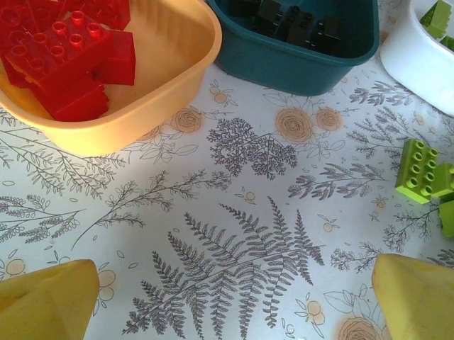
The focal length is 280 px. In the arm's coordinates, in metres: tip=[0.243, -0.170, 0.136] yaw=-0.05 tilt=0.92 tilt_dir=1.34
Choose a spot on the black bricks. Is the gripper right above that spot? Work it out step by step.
Black bricks: pixel (284, 21)
Spot straight below the gripper: (195, 288)
Offset right in the image ~ 0.081 m
Offset up in the image ~ 0.267 m
Image right, in the arm's axes = (cos(yaw), sin(yaw)) = (cos(-0.05), sin(-0.05)) = (0.999, -0.050)
Image up, in the arm's axes = (-sin(yaw), cos(yaw)) = (0.050, 0.999)
Move = offset right * image right + offset up * image up = 0.081 * (0.999, -0.050) + 0.267 * (0.050, 0.999) = (0.094, 0.263) m
Target = tip + move = (0.243, -0.170) + (0.094, 0.263) = (0.337, 0.093) m
Distance to move = sqrt(0.094**2 + 0.263**2) = 0.279 m
Lined up (within 0.02 m)? 0.279 >= 0.02, so no
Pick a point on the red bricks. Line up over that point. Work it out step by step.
Red bricks: pixel (68, 57)
Spot straight below the gripper: (195, 288)
Offset right in the image ~ -0.100 m
Offset up in the image ~ 0.143 m
Image right, in the arm's axes = (cos(yaw), sin(yaw)) = (cos(-0.05), sin(-0.05)) = (0.999, -0.050)
Image up, in the arm's axes = (-sin(yaw), cos(yaw)) = (0.050, 0.999)
Move = offset right * image right + offset up * image up = -0.100 * (0.999, -0.050) + 0.143 * (0.050, 0.999) = (-0.093, 0.148) m
Target = tip + move = (0.243, -0.170) + (-0.093, 0.148) = (0.150, -0.022) m
Distance to move = sqrt((-0.093)**2 + 0.148**2) = 0.175 m
Lined up already (within 0.02 m)? 0.175 >= 0.02, so no
